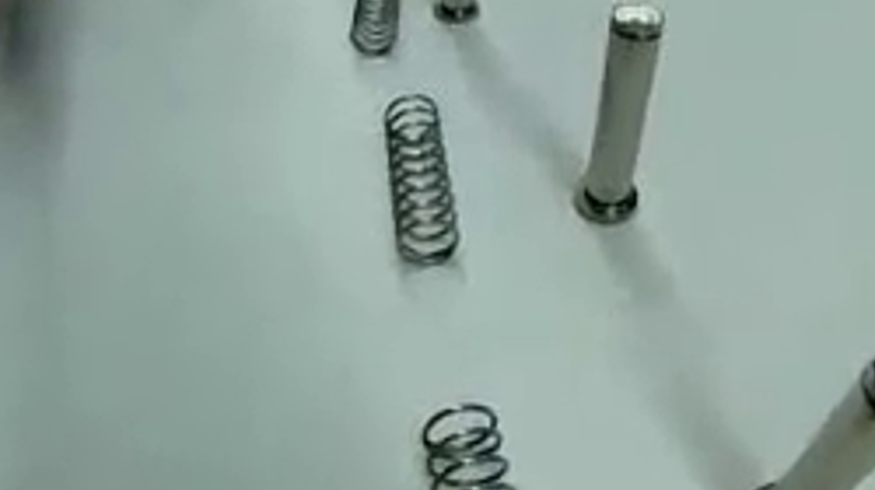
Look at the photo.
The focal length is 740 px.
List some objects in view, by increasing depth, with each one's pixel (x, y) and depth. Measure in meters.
- metal rod: [607, 194], 0.190 m
- metal spring: [421, 190], 0.199 m

